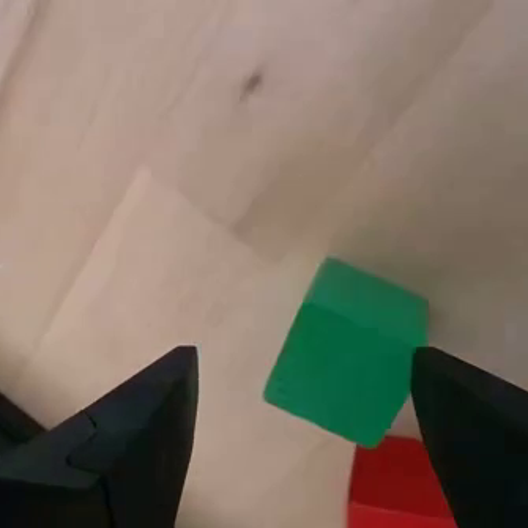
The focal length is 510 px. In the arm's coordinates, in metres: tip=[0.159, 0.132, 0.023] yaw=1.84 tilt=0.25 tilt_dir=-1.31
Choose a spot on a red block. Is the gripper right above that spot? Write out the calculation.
Red block: at (401, 522)
Where the gripper would land: (306, 367)
Offset right in the image ≈ 0.024 m
Offset up in the image ≈ -0.039 m
Image right, in the arm's axes = (cos(yaw), sin(yaw)) = (cos(1.84), sin(1.84)) = (-0.266, 0.964)
Image up, in the arm's axes = (-sin(yaw), cos(yaw)) = (-0.964, -0.266)
Move = offset right × image right + offset up × image up = 0.024 × (-0.266, 0.964) + (-0.039) × (-0.964, -0.266) = (0.031, 0.034) m
Goal = tip + move = (0.159, 0.132) + (0.031, 0.034) = (0.190, 0.166) m
Distance to move = √(0.031² + 0.034²) = 0.046 m
Lined up (within 0.02 m)? 0.046 ≥ 0.02, so no
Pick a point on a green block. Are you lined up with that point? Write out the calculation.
Green block: at (338, 383)
Where the gripper would land: (306, 367)
Offset right in the image ≈ 0.007 m
Offset up in the image ≈ -0.004 m
Image right, in the arm's axes = (cos(yaw), sin(yaw)) = (cos(1.84), sin(1.84)) = (-0.266, 0.964)
Image up, in the arm's axes = (-sin(yaw), cos(yaw)) = (-0.964, -0.266)
Move = offset right × image right + offset up × image up = 0.007 × (-0.266, 0.964) + (-0.004) × (-0.964, -0.266) = (0.002, 0.008) m
Goal = tip + move = (0.159, 0.132) + (0.002, 0.008) = (0.161, 0.140) m
Distance to move = √(0.002² + 0.008²) = 0.008 m
Lined up (within 0.02 m)? 0.008 < 0.02, so yes
